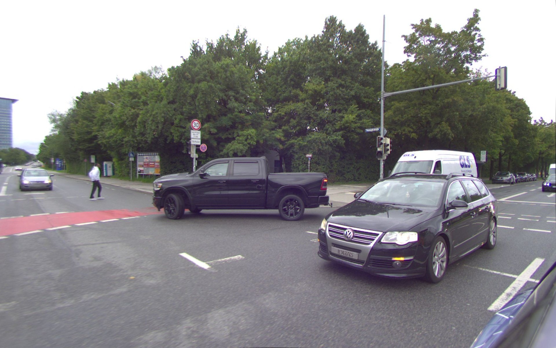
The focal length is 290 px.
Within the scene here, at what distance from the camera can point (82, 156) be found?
54243 mm

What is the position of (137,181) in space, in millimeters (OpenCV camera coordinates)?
(-14248, 1041, 29878)

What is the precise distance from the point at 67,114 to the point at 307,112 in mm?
45748

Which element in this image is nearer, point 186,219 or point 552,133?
point 186,219

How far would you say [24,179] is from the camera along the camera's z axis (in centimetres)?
1838

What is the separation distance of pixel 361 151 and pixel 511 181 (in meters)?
22.8

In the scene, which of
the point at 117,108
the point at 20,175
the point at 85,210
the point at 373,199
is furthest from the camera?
the point at 117,108

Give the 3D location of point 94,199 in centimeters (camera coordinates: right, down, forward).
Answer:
(-875, 137, 1399)

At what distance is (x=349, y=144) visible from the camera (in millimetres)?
26593

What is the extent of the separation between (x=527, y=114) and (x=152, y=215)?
166 feet

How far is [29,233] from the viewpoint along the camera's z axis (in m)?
6.72

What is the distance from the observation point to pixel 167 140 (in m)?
23.5

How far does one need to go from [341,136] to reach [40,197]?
64.4 ft

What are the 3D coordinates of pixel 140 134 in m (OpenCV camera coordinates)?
(-11.01, -2.90, 23.73)

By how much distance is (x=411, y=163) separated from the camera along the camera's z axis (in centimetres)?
1410

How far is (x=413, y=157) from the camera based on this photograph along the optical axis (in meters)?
13.2

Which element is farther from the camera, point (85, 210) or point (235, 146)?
point (235, 146)

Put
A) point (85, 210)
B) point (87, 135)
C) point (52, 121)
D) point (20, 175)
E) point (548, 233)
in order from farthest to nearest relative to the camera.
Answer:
1. point (52, 121)
2. point (87, 135)
3. point (20, 175)
4. point (85, 210)
5. point (548, 233)

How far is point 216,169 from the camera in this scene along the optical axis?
9.46 metres

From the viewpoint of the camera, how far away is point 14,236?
6.45 m

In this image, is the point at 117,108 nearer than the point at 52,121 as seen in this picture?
Yes

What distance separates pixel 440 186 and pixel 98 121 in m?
41.2

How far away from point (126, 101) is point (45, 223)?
67.7 feet
